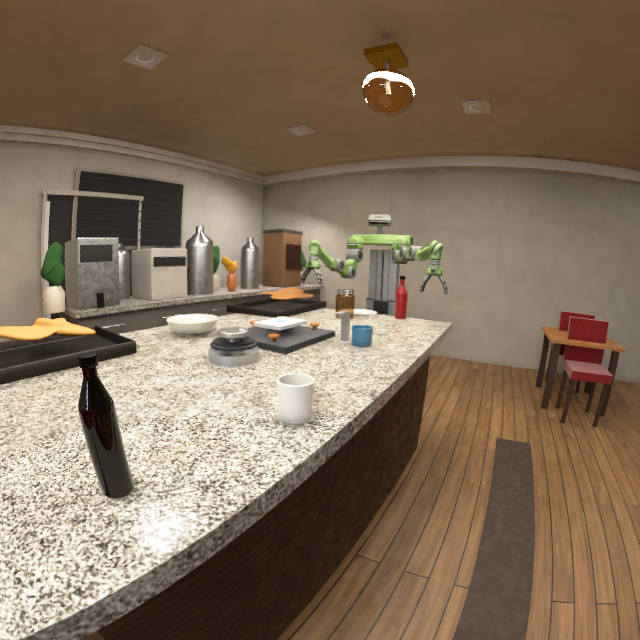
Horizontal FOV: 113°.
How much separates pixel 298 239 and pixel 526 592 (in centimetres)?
493.2

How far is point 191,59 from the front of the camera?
1.861 metres

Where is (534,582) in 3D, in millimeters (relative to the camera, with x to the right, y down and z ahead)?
(962, 1177, 875)

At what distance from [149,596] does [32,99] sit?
12.496 feet

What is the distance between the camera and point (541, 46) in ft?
4.256

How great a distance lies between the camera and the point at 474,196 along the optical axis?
4.027 m

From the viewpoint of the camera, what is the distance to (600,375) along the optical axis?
2.077 metres

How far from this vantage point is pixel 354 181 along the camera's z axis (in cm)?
495.4

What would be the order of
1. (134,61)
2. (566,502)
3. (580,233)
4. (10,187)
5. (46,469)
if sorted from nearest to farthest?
(46,469) < (566,502) < (134,61) < (10,187) < (580,233)

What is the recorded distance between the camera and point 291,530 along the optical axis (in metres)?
0.734

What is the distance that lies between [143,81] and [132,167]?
72.29 inches

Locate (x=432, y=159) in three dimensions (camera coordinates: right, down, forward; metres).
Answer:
(1.646, -2.349, 4.137)

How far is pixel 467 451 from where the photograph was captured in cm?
208.2

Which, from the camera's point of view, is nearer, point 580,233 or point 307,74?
point 307,74

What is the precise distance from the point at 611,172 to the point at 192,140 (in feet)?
18.914

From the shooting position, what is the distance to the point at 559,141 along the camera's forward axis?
2.696 meters

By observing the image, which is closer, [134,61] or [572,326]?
[134,61]

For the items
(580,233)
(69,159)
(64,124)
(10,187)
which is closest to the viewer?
(10,187)

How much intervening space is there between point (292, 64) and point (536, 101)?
2254mm

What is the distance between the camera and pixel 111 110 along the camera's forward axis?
242.0cm

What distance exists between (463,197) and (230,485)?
4.733 meters

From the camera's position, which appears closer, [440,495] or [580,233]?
[440,495]

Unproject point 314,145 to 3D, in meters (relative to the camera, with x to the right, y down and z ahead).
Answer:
(-0.078, -2.460, 4.106)
